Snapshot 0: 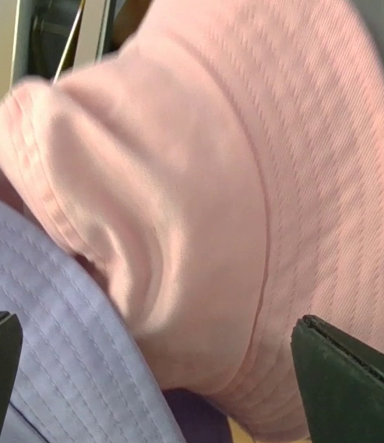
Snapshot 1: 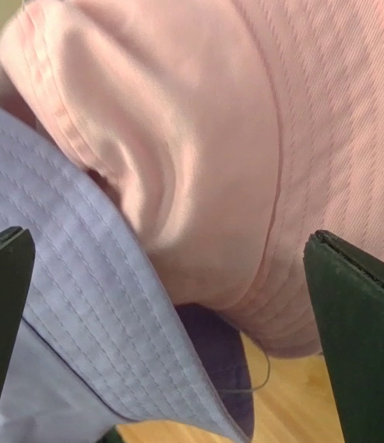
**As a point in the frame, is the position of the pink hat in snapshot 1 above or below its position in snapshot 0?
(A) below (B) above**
(B)

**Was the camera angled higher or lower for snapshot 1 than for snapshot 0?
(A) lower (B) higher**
(A)

